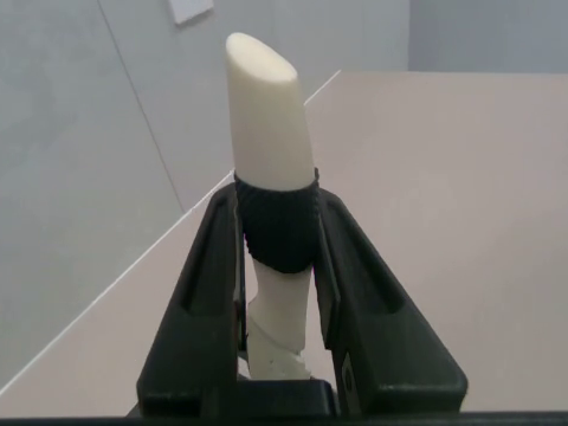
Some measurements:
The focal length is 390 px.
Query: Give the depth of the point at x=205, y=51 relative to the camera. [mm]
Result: Somewhere near 614 mm.
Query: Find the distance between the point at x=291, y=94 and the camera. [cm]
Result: The camera is 8.8 cm from the point at x=291, y=94.
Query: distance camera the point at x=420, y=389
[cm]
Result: It's about 6.3 cm away.
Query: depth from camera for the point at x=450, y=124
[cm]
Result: I'd estimate 75.9 cm.
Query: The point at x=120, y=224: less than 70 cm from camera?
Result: Yes.
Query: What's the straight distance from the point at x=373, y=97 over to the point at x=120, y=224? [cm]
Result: Best guess: 61.8 cm.
